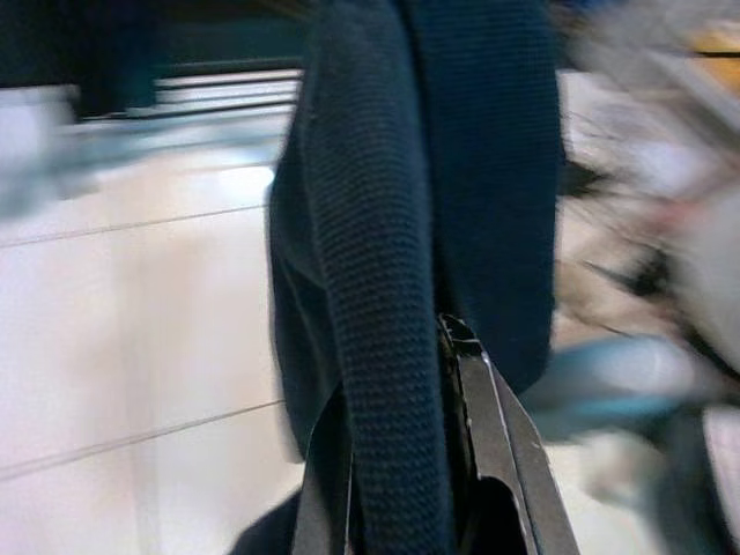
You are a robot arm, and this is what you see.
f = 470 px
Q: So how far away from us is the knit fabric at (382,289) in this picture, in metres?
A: about 0.067 m
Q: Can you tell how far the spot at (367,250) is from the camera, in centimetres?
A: about 6.8 cm
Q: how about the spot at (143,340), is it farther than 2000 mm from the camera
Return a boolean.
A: false
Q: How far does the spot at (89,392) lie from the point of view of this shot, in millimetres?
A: about 835 mm
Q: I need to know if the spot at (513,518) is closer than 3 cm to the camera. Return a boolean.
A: false
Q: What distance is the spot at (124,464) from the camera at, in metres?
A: about 0.793 m
